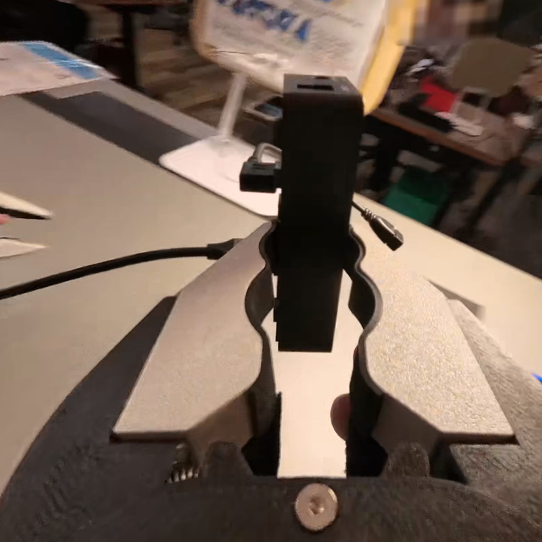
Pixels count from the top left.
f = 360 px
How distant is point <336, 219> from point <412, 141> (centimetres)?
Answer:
172.2cm
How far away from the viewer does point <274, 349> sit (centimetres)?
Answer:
40.2cm
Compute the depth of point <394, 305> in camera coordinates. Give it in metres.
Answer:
0.090m
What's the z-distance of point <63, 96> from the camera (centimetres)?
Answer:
72.8cm
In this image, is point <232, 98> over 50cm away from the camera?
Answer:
yes
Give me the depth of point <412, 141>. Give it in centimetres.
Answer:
159.8cm
